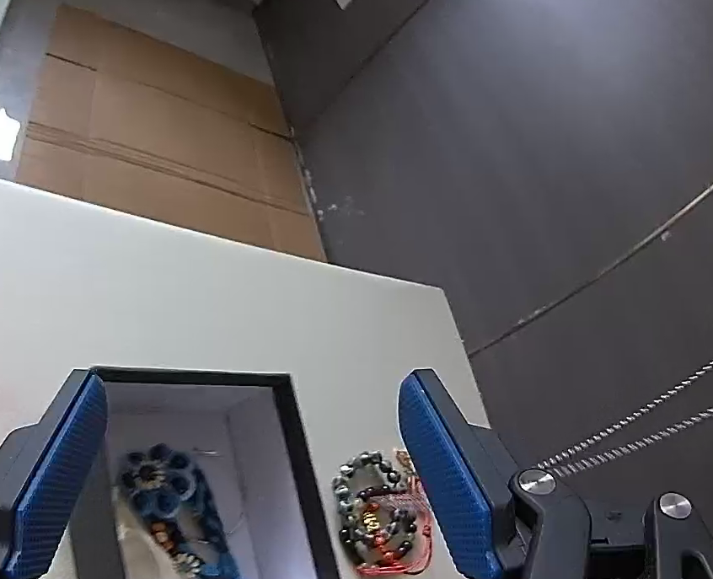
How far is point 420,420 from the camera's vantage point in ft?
0.354

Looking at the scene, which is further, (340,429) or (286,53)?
(286,53)

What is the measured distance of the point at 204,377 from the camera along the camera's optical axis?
0.731 feet

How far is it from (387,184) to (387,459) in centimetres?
80.5

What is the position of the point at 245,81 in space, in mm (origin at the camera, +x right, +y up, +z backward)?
(-299, 587, -1356)

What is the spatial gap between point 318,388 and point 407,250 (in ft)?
2.300

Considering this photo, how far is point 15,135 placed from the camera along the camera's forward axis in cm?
74.4

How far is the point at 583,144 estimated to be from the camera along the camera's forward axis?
78.0cm

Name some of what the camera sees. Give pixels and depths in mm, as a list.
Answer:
- open black box (313,497): 233 mm
- white table (160,278): 295 mm

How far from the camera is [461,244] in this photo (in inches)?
36.69

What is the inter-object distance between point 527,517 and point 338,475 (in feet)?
0.847

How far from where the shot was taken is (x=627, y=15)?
719 mm

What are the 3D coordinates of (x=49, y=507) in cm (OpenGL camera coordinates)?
(-4.9, -3.9, -7.1)

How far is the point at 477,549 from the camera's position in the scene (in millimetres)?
77

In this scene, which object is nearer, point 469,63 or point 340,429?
point 340,429

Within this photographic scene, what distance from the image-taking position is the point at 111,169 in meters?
0.870

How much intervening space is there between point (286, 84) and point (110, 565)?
143.6 centimetres

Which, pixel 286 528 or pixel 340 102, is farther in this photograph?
pixel 340 102
